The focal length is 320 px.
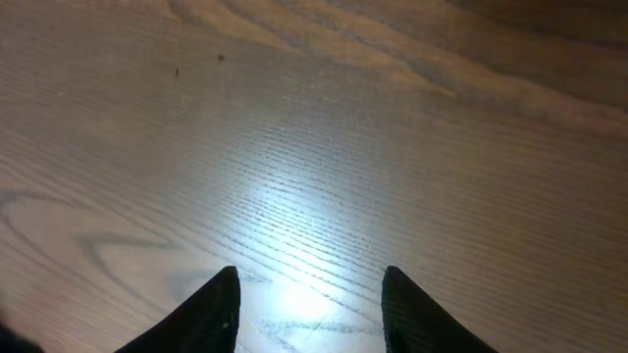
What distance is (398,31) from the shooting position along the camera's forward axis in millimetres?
200

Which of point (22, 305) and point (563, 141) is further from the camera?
point (22, 305)

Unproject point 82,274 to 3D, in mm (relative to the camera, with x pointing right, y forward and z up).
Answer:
(-227, 313, -99)

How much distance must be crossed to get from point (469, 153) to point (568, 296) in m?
0.119

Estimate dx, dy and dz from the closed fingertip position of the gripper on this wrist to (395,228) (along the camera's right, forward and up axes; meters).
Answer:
(0.061, 0.134, -0.004)

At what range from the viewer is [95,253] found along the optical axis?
0.303m

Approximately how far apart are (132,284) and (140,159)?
126mm

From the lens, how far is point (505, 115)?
0.644 feet

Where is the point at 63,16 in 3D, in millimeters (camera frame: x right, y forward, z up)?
(-198, 252, 127)

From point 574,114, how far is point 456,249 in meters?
0.110

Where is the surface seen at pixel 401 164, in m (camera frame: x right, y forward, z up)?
(0.062, 0.218, 0.007)

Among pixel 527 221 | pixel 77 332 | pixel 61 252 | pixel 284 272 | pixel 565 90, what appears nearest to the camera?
pixel 565 90

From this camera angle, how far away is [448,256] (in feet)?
0.736

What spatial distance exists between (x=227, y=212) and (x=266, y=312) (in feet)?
0.306

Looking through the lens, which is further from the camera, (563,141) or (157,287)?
(157,287)

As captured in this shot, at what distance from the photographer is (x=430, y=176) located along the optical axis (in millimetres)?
215

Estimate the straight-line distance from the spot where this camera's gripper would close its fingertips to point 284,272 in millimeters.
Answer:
171

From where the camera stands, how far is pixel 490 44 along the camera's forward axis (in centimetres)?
19.0

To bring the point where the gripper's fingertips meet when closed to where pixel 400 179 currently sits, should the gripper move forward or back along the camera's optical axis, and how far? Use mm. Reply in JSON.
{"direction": "forward", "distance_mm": 125}

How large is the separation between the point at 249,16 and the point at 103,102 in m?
0.146

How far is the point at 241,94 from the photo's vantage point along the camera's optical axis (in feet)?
0.763

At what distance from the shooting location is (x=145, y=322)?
1.011 ft

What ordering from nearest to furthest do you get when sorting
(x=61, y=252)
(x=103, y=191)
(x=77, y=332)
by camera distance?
(x=103, y=191) → (x=61, y=252) → (x=77, y=332)

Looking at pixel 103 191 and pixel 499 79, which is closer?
pixel 499 79

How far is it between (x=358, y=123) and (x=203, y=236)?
160 mm

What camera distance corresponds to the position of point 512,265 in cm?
21.6

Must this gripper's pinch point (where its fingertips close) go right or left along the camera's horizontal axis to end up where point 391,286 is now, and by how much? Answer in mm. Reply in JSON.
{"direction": "right", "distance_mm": 22}
